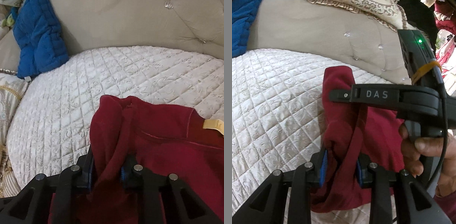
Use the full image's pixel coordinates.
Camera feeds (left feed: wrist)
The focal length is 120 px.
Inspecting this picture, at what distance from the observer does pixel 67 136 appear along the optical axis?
229mm

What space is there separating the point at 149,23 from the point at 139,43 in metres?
0.081

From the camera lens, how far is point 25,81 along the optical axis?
0.529 meters

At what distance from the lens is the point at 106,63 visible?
1.030 ft

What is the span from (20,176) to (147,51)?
0.515 m

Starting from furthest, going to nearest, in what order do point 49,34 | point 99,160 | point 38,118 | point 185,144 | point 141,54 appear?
point 49,34 → point 38,118 → point 141,54 → point 185,144 → point 99,160

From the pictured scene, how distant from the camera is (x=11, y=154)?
294 mm

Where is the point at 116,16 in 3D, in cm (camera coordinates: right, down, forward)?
(1.7, -29.2, 26.7)

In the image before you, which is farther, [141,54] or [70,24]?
[70,24]

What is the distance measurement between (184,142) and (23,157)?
1.294 ft

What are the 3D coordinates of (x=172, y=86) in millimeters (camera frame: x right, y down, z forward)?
(115, -49, 196)

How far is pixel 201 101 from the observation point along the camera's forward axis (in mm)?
158

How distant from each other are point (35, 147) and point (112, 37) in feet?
1.381

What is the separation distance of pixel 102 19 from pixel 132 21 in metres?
0.110

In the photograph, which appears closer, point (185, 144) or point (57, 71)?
point (185, 144)

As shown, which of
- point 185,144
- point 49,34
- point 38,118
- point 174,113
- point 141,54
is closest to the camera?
point 185,144

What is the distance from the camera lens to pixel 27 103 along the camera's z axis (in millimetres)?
415

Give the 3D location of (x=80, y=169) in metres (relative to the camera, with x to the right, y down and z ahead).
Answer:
(-0.022, 0.041, 0.073)

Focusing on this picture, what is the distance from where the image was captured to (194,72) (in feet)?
0.624

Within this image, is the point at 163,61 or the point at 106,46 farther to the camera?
the point at 106,46

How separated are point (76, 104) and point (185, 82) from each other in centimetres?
24.6

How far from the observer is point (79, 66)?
366 millimetres

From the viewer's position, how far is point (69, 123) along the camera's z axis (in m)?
0.247
